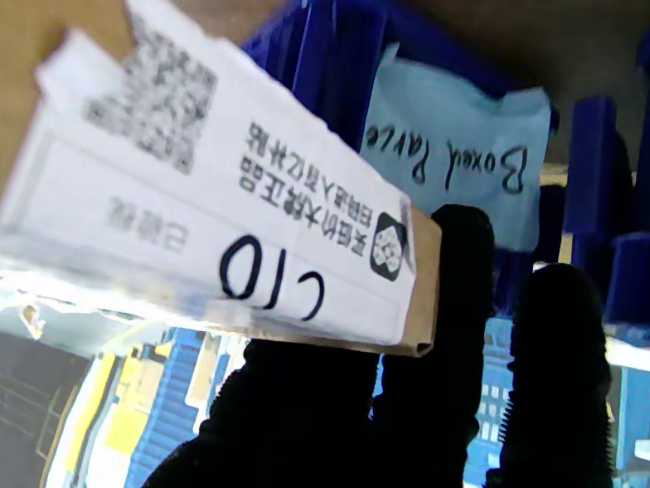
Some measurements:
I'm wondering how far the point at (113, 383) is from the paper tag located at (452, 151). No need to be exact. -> 52 cm
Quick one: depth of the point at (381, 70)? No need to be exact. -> 24 cm
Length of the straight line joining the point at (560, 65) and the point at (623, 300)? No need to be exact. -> 14 cm
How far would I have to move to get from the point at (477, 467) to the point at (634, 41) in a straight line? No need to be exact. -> 33 cm
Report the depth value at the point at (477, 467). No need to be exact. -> 39 cm
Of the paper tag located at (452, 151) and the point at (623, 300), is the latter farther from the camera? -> no
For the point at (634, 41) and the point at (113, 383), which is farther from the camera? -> the point at (113, 383)
